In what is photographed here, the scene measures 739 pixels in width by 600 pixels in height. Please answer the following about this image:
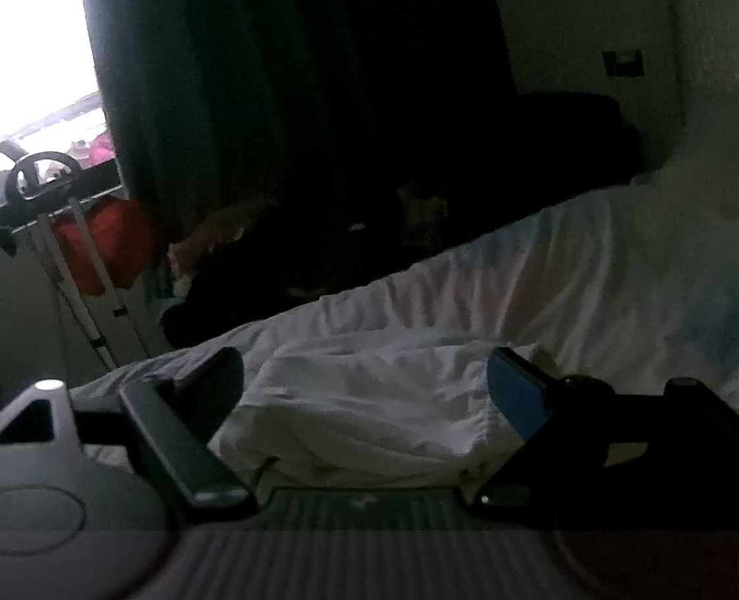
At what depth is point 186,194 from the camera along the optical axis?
4.955 ft

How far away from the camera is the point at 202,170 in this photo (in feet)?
4.906

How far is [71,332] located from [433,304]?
1.564 metres

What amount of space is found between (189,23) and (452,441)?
153.3 centimetres

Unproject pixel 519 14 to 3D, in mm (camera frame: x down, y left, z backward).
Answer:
(-1011, -543, -1461)

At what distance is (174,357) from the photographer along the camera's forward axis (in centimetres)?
76.4

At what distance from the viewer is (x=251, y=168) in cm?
153.8

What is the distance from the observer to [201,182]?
1.507 metres

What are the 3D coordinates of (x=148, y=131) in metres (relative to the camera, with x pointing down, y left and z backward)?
(-0.541, 0.733, -1.414)

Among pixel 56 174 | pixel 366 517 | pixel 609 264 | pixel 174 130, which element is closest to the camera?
pixel 366 517

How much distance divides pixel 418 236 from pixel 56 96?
60.65 inches

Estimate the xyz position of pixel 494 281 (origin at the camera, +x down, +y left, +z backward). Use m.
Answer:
(-0.027, -0.193, -0.738)

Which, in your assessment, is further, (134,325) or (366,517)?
(134,325)

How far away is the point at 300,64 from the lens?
1446 millimetres

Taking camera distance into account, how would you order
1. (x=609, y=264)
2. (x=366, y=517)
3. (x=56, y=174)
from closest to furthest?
1. (x=366, y=517)
2. (x=609, y=264)
3. (x=56, y=174)

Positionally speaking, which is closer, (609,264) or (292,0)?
(609,264)

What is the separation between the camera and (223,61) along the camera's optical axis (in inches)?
55.43

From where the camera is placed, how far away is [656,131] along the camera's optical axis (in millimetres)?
1191

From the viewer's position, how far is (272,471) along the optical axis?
1.345ft

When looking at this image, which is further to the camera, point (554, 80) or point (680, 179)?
point (554, 80)

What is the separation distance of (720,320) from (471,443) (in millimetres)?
381

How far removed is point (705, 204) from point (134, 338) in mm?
1527

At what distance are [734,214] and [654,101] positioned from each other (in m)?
0.680
